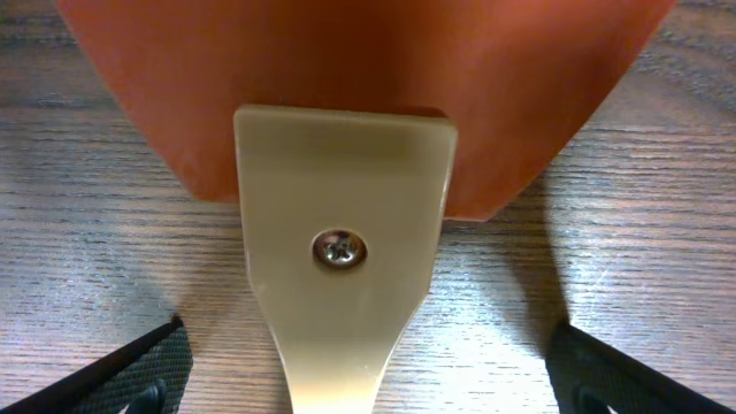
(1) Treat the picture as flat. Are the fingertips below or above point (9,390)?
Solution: above
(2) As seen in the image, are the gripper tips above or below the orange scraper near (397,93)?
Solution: below
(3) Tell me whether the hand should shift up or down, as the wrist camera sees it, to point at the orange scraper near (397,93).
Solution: up
